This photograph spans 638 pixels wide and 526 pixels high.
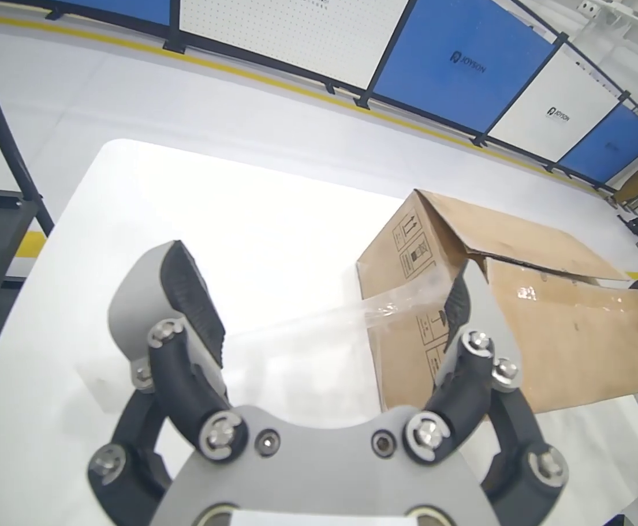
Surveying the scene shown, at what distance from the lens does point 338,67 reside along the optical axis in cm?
207.6

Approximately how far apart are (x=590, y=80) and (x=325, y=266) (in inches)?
146.99

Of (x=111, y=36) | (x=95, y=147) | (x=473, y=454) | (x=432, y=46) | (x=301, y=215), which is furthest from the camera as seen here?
(x=432, y=46)

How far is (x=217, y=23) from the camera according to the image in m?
1.714

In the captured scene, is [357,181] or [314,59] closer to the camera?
[357,181]

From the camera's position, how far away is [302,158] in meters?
1.640

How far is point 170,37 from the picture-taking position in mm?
1742

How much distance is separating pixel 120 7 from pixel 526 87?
3.326m

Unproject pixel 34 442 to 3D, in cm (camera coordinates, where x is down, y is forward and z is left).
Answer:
(14.8, 21.7, 23.3)

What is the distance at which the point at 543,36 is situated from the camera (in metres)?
1.990

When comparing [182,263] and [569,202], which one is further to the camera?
[569,202]

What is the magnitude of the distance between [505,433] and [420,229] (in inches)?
9.79

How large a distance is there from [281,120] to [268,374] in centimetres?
182.6

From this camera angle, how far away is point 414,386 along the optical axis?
10.98 inches

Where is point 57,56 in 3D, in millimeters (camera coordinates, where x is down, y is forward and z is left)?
(-1138, 1382, 1458)

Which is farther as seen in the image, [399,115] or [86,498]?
[399,115]

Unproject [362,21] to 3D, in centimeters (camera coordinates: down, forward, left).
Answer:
(-173.3, 181.8, -30.7)

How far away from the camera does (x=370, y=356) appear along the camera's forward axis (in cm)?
36.2

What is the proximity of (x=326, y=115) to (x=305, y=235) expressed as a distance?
1.910m

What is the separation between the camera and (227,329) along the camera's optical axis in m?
0.321

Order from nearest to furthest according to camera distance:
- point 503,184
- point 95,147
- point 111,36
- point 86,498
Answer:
point 86,498 < point 95,147 < point 111,36 < point 503,184

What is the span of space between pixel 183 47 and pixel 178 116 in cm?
78.5

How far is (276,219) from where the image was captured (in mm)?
440
